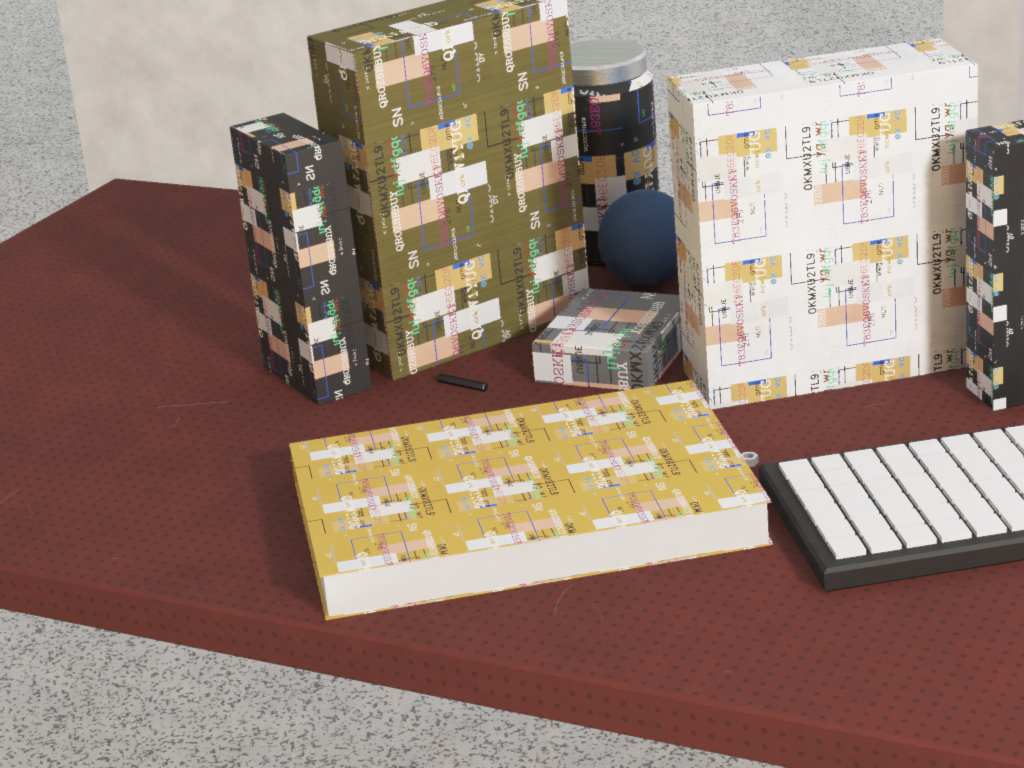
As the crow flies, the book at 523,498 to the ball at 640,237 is 0.35 m.
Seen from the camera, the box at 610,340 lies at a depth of 1.43 m.
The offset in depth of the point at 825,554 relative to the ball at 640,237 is -0.35 m.
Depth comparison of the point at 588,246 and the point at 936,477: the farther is the point at 588,246.
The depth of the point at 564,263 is 1.52 m.
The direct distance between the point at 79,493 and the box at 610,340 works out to 0.34 m.
